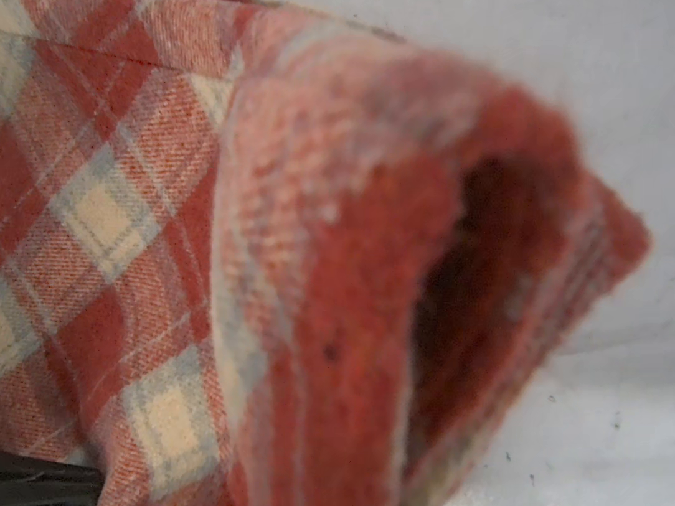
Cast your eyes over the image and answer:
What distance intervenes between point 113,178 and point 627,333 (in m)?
0.187

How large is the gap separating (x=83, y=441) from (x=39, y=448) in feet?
0.122

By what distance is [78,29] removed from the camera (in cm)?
16.1

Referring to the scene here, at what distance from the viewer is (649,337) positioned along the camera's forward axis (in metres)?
0.129

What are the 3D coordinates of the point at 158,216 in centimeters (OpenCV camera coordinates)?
(-6.9, -1.3, 15.6)

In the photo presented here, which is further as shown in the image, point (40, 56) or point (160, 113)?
point (40, 56)

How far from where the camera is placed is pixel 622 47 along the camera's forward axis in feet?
0.411

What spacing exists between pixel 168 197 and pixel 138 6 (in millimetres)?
64

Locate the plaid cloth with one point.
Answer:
[341,299]

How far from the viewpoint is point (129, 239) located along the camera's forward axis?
162 millimetres

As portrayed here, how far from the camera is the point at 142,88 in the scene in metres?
0.153

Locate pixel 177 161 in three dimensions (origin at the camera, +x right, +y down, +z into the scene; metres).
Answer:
(-0.059, -0.031, 0.150)

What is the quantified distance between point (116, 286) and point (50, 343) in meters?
0.056

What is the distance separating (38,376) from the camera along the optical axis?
7.60 inches

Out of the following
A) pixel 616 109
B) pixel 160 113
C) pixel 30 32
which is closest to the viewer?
pixel 616 109

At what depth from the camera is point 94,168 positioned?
6.52 inches

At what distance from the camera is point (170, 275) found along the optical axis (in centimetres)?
15.5

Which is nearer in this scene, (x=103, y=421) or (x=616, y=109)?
(x=616, y=109)
